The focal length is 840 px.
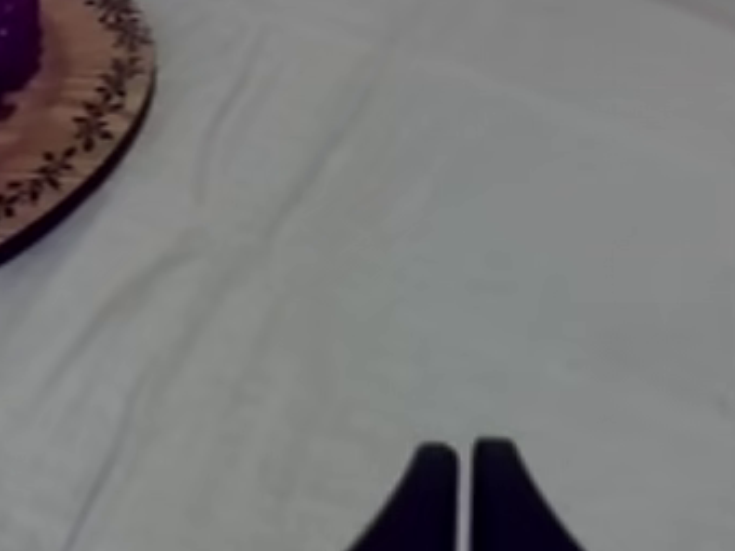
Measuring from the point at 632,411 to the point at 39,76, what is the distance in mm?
347

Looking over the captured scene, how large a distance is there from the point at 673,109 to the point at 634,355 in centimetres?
20.5

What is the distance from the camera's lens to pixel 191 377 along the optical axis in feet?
1.037

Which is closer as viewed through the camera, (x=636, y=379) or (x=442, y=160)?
(x=636, y=379)

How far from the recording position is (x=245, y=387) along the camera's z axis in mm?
315

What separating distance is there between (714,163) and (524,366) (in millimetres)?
204

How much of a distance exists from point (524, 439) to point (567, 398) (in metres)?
0.029

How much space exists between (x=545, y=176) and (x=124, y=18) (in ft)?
0.851

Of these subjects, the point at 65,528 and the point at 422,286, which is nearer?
the point at 65,528

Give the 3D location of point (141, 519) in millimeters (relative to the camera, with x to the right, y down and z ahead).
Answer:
(-79, 82, 274)

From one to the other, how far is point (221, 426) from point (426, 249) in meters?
0.127

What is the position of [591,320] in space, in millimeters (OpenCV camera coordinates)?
(97, 20, 356)

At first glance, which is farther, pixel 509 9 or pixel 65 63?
pixel 509 9

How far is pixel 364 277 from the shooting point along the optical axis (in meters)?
0.359

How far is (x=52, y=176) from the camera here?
0.371 meters

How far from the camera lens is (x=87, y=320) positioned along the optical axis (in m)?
0.329

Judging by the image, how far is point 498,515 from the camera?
8.8 centimetres

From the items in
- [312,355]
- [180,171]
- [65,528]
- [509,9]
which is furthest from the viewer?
[509,9]

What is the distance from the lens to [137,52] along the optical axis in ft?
1.438

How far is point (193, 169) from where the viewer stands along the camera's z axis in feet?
1.299

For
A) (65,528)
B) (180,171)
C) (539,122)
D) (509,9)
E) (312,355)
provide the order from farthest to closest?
(509,9) > (539,122) > (180,171) > (312,355) > (65,528)

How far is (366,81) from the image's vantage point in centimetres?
45.7

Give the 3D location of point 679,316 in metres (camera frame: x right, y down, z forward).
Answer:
(0.143, 0.018, 0.366)
